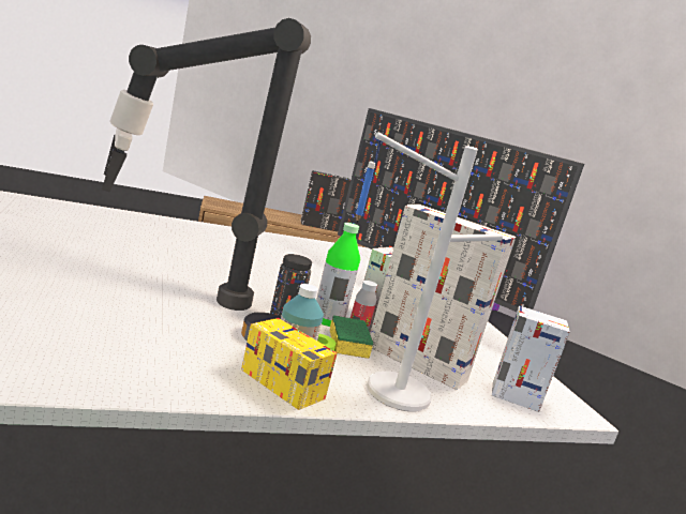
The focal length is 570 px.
- Looking at this photo, is the bottle at pixel (364,302) farther from the camera than the box at pixel (288,362)? (Y/N)
- Y
- Checking: how far is the jar at pixel (289,281) from my camera right now (inches)?
- The jar at pixel (289,281) sits about 42.7 inches away.
- What's the distance from my viewpoint to the sponge at pixel (351,336) (inches)?
- Estimated at 42.1 inches.
